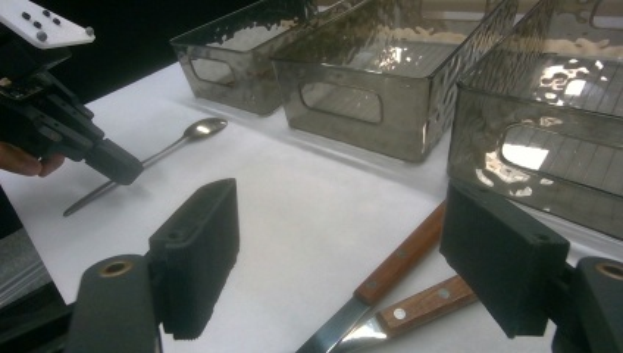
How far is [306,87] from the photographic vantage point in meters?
0.287

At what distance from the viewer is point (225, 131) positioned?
35.8 centimetres

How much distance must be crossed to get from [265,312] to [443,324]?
3.96 inches

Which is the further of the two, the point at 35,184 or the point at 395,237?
the point at 35,184

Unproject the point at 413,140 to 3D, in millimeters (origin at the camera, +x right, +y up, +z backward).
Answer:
(80, 28, -250)

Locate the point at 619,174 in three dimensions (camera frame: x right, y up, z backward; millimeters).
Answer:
(214, 1, -221)

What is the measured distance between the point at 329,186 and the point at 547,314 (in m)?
0.200

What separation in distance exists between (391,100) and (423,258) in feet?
0.375

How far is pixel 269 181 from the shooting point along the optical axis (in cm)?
28.2

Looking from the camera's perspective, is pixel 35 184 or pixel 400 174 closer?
pixel 400 174

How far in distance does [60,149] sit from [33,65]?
0.202 feet

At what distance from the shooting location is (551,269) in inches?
2.63

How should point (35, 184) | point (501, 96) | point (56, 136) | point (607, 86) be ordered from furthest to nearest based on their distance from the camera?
1. point (35, 184)
2. point (607, 86)
3. point (56, 136)
4. point (501, 96)

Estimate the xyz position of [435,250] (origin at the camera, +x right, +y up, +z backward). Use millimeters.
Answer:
(79, -47, -202)

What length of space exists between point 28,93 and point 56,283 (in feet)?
0.477

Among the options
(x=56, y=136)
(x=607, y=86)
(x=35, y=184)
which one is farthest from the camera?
(x=35, y=184)

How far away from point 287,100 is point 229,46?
21.8 cm

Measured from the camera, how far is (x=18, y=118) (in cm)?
22.9

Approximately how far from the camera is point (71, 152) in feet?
0.828

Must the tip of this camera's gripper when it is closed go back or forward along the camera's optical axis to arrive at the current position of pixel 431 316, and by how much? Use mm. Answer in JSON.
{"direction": "forward", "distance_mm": 53}

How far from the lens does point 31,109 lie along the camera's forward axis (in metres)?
0.239

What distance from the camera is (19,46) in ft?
0.696

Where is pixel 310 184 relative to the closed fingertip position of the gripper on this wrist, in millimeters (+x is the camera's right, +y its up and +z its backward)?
(-9, 0, -157)

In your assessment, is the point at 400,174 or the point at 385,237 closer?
the point at 385,237

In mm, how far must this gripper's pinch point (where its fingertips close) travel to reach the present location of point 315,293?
106

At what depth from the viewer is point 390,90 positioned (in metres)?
0.232

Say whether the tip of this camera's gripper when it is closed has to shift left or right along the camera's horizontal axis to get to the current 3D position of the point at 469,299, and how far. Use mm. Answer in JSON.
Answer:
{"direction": "right", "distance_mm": 75}
